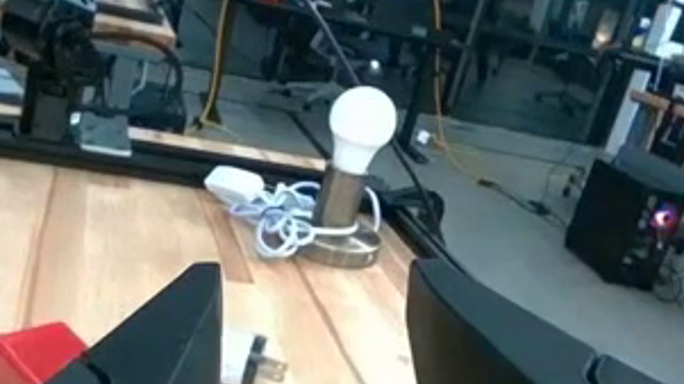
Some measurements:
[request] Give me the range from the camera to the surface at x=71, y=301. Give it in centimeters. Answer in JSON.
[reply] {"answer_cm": 49}
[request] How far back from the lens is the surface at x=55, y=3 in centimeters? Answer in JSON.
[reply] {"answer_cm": 63}
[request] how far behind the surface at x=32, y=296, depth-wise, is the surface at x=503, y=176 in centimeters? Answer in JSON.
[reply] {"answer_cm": 419}
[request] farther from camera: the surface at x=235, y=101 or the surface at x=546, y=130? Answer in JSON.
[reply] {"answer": "surface at x=546, y=130"}
